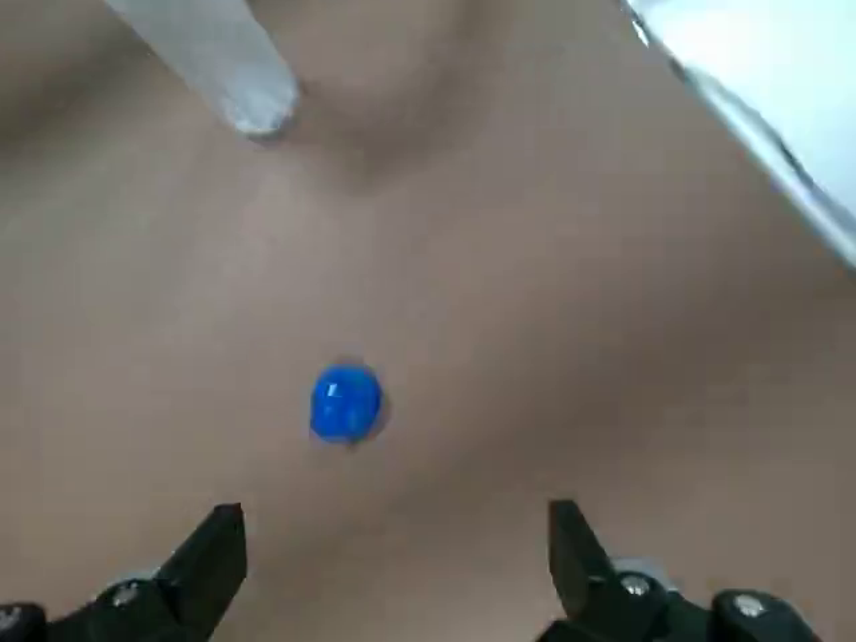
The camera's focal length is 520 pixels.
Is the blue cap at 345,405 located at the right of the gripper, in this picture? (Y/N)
N.
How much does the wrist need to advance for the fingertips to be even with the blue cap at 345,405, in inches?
11.0 inches.
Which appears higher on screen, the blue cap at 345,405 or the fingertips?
The blue cap at 345,405.
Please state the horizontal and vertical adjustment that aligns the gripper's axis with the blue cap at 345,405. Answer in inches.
Left 2.5 inches and down 1.9 inches.
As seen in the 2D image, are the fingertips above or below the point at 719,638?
Above.
